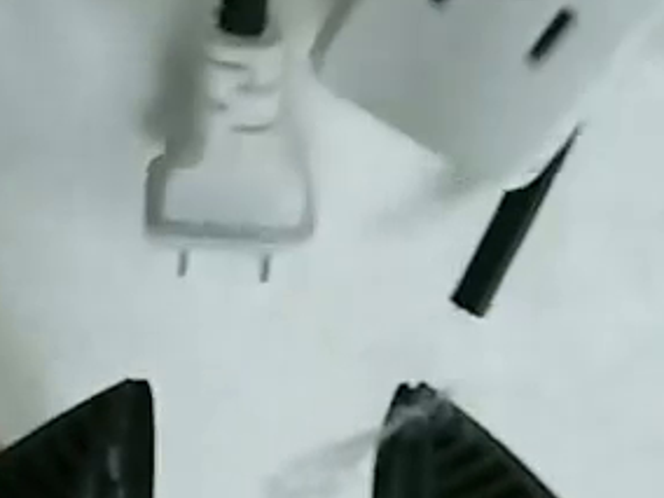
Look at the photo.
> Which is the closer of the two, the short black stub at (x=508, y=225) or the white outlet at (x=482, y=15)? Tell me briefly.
Closer: the white outlet
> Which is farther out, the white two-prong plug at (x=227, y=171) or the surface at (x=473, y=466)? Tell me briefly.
It's the white two-prong plug at (x=227, y=171).
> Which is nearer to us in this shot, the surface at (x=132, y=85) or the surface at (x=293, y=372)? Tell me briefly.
the surface at (x=132, y=85)
